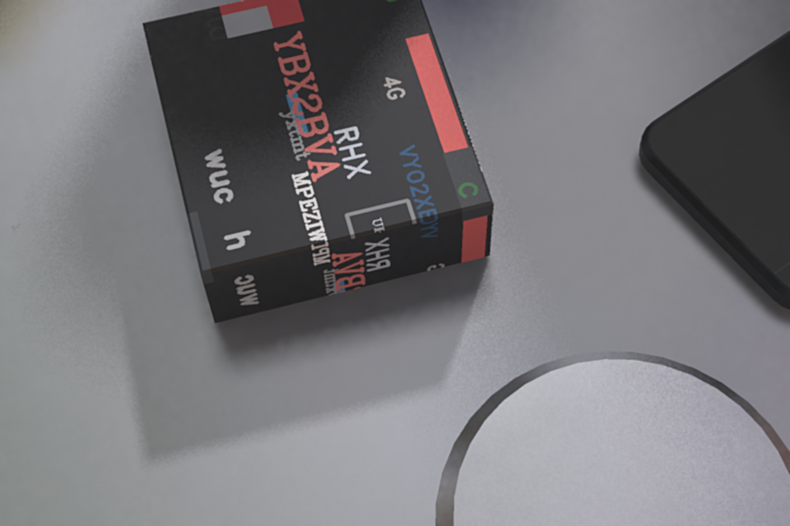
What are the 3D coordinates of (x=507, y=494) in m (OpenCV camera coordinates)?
(0.025, 0.052, 0.324)

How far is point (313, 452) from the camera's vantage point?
0.37 meters

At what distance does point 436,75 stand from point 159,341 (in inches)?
4.04

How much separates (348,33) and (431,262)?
6.7cm

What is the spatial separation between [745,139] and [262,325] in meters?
0.14

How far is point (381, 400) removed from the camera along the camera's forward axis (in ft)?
1.23

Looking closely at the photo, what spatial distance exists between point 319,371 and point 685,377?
9.6 centimetres

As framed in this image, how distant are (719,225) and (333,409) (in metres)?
0.12

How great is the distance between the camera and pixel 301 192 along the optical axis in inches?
14.61

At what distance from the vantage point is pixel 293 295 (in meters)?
0.38

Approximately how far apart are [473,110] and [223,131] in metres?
0.08

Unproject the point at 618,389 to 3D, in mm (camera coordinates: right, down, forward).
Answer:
(52, 30, 336)

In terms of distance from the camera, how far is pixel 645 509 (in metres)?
0.32

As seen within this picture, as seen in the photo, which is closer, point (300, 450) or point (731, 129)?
point (300, 450)

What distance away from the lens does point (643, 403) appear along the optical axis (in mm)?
334

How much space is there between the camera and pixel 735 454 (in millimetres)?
328

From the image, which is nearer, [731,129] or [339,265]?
[339,265]

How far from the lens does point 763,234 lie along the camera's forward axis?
38.6cm

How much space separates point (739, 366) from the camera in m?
0.38

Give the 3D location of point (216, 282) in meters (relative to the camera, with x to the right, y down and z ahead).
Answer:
(-0.045, 0.005, 0.366)

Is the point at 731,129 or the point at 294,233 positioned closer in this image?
the point at 294,233
